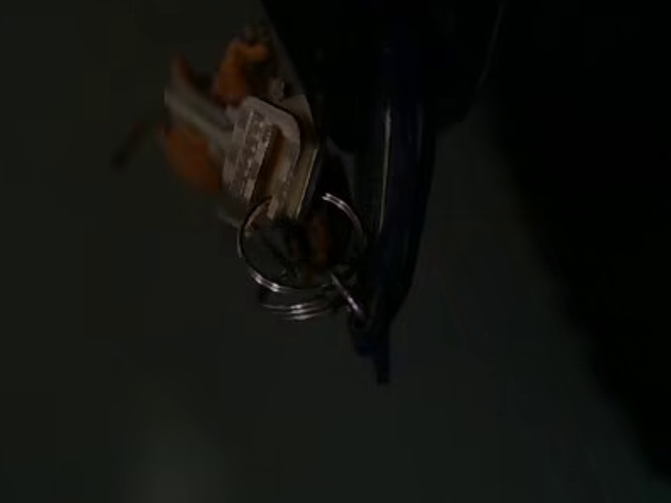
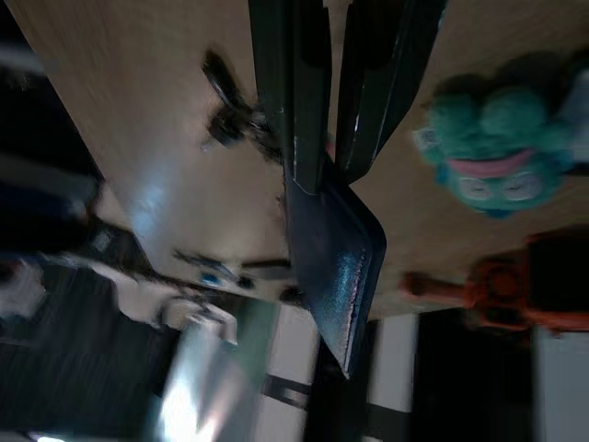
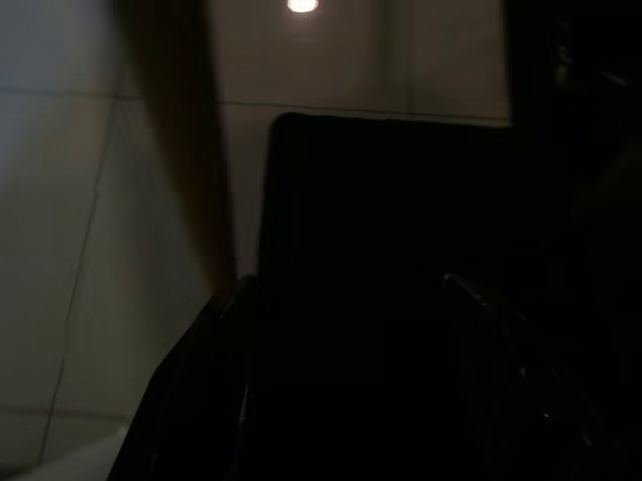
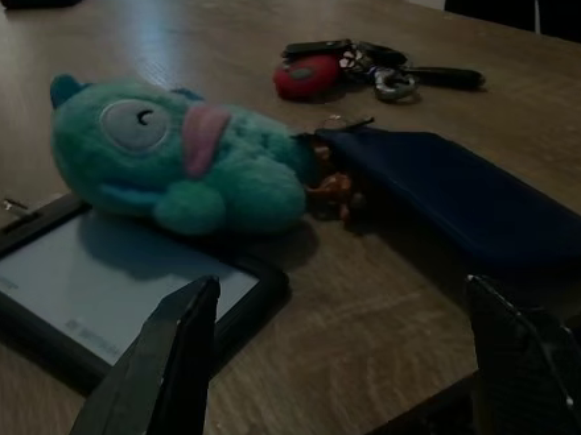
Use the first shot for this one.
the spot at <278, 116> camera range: 4 inches
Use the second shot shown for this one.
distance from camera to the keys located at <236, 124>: 12 inches
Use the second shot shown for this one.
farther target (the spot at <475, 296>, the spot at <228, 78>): The spot at <475, 296>
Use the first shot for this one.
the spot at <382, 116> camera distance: 3 inches
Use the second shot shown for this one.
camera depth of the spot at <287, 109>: 3 inches
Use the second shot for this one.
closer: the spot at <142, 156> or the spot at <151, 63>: The spot at <151, 63>
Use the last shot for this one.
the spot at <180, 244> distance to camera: 8 inches
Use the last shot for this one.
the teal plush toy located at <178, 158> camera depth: 8 inches
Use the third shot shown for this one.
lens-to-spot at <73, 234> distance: 30 inches
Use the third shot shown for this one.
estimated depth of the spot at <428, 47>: 34 inches
